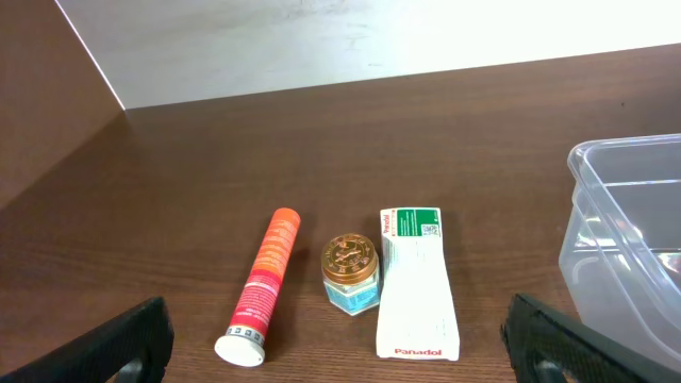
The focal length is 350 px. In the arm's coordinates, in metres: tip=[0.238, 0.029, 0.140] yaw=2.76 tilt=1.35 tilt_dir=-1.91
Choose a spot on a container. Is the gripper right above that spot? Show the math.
Container: pixel (351, 267)
Going straight down, the gripper lands: below the picture
Error right in the picture: about -0.008 m
Error up in the picture: about 0.099 m
Picture right, in the arm's axes = (cos(yaw), sin(yaw)) = (cos(2.76), sin(2.76)) = (-0.928, 0.372)
Picture up, in the arm's axes = (-sin(yaw), cos(yaw)) = (-0.372, -0.928)
Move = error right * picture right + error up * picture up = -0.008 * (-0.928, 0.372) + 0.099 * (-0.372, -0.928) = (-0.029, -0.095) m
Target = tip + move = (0.238, 0.029) + (-0.029, -0.095) = (0.209, -0.066) m
Distance to move = sqrt((-0.029)^2 + (-0.095)^2) = 0.099 m
Lined up (within 0.02 m)? 0.099 >= 0.02, so no
